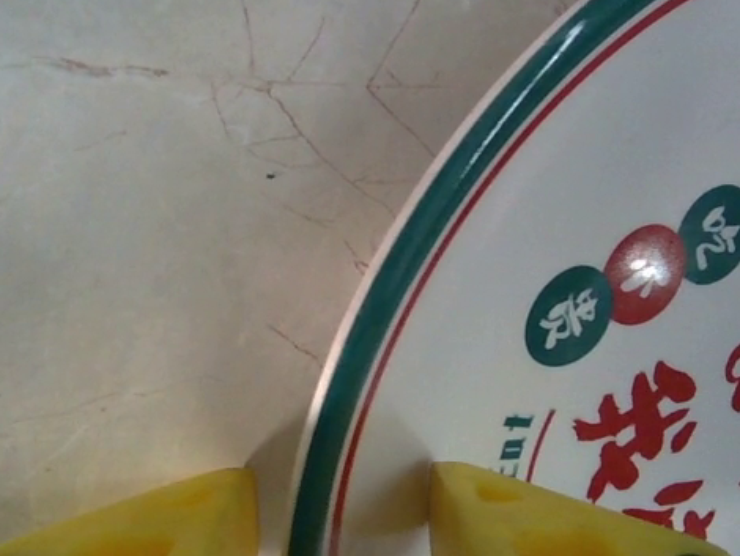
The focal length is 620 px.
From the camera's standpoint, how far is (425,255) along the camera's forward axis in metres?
0.079

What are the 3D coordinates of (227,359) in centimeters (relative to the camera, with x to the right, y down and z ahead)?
(-1.9, 1.1, 8.3)

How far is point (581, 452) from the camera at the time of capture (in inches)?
4.11

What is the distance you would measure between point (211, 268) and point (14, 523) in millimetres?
43

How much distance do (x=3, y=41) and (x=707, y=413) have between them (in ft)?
0.398

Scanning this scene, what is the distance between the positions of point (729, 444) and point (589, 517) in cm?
6.2

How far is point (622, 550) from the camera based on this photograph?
6.7cm

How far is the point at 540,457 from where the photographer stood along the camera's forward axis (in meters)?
0.101

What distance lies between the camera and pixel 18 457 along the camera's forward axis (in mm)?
76

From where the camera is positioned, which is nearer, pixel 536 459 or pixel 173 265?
pixel 173 265

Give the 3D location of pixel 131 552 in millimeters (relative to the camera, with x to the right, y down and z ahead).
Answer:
(-27, 31, 70)

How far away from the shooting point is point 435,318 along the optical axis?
8.3 cm

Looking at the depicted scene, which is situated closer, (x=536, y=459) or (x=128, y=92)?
(x=128, y=92)

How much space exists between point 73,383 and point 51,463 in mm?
12

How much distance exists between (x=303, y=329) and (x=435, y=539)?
0.110 feet

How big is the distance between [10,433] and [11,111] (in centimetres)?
4.0

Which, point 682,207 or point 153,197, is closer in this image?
point 153,197

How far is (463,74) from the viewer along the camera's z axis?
0.082 meters

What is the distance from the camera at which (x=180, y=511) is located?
0.241 ft

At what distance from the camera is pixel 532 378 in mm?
95

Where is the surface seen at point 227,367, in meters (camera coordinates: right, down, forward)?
(-0.019, 0.012, 0.083)
